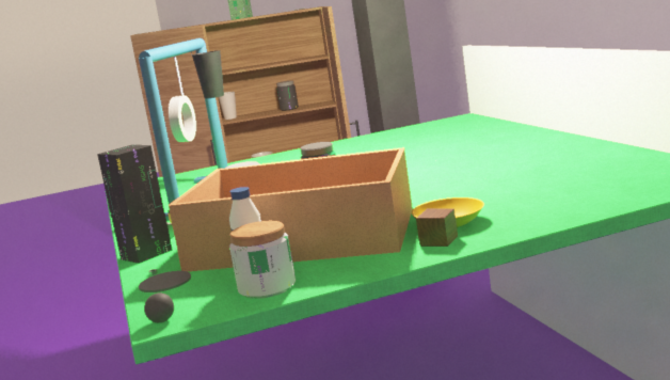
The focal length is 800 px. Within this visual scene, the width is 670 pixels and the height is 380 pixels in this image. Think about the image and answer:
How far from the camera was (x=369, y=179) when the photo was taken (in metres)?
1.545

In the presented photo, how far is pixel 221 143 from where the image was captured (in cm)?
206.2

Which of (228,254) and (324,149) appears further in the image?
(324,149)

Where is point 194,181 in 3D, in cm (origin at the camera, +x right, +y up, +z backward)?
(-36.6, 2.1, -209.5)

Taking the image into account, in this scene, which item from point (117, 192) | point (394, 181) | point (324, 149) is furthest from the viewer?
point (324, 149)

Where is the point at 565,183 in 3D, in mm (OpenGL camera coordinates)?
(455, 13, -1554)

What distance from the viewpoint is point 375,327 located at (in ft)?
8.302

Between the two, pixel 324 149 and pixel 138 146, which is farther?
pixel 324 149

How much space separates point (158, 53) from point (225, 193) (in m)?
0.359

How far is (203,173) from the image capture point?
2216mm

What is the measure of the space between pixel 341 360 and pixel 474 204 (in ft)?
3.445

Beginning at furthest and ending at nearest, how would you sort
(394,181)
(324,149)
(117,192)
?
(324,149) → (117,192) → (394,181)

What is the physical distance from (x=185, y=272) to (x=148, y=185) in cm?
20.5

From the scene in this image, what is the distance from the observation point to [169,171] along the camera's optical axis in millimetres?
1728

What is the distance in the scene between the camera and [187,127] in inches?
75.45

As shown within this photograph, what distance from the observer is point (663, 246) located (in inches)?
68.77

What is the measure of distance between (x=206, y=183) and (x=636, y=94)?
0.946 meters

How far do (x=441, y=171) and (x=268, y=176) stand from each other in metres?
0.440

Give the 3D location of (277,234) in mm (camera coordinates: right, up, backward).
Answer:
(-85, -66, -1192)

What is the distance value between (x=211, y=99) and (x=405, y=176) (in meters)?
0.726

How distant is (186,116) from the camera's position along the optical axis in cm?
192.0

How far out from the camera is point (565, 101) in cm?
198.8
